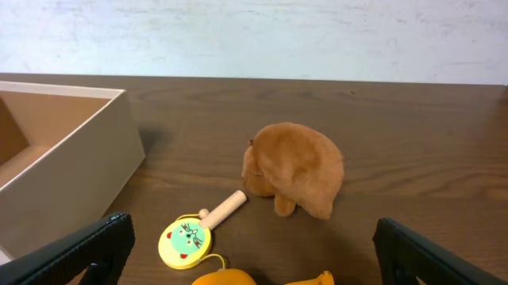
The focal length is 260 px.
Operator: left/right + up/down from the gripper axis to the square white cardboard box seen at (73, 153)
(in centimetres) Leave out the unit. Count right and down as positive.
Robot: [-16.4, 3.6]
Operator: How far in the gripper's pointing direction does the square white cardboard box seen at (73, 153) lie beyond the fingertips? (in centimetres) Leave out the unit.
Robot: 13.5
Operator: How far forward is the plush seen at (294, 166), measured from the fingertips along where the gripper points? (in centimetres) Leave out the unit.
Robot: 14.2
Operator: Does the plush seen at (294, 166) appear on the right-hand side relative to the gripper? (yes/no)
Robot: yes
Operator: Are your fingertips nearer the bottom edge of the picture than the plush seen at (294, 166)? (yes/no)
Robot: yes
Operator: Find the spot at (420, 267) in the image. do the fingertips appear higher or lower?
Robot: higher
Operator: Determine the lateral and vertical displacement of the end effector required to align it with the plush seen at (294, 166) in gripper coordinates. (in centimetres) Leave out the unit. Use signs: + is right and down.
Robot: [3.9, 5.3]
